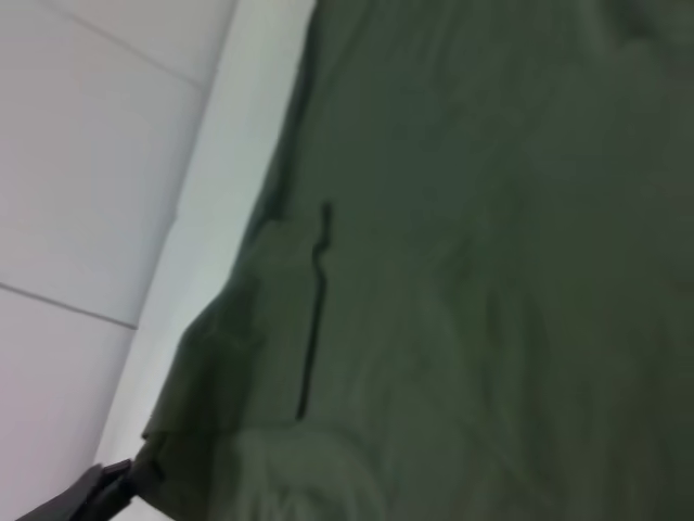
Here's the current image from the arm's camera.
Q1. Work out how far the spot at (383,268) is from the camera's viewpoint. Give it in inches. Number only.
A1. 17.1

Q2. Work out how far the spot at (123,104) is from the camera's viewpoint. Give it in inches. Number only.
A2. 38.1

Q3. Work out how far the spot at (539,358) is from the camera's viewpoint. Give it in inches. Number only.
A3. 11.9

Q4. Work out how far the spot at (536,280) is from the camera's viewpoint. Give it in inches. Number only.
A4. 12.6

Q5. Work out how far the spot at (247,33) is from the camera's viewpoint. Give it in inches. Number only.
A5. 38.1

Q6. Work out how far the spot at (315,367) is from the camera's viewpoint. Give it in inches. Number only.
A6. 18.3

